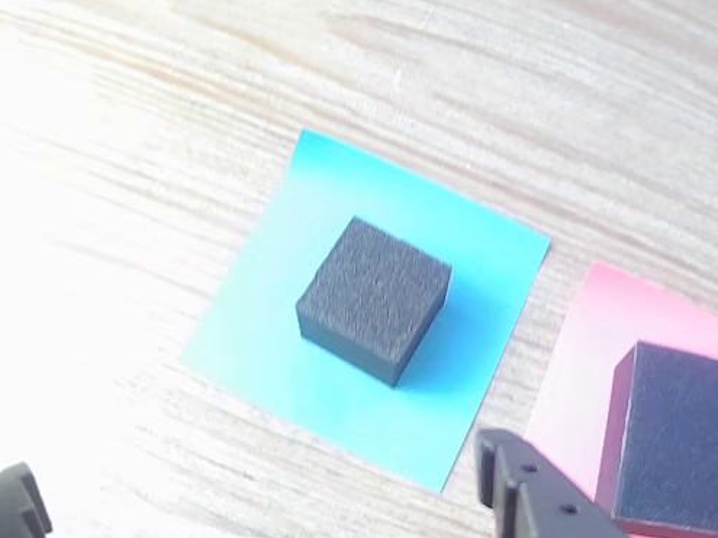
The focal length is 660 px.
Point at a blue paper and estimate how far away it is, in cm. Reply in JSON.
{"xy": [408, 428], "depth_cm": 30.3}
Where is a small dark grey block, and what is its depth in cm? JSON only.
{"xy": [376, 270], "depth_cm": 29.9}
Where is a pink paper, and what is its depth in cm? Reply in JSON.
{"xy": [618, 312], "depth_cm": 33.0}
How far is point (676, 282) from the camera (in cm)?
33.4
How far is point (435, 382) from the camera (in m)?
0.312
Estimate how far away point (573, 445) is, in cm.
29.9
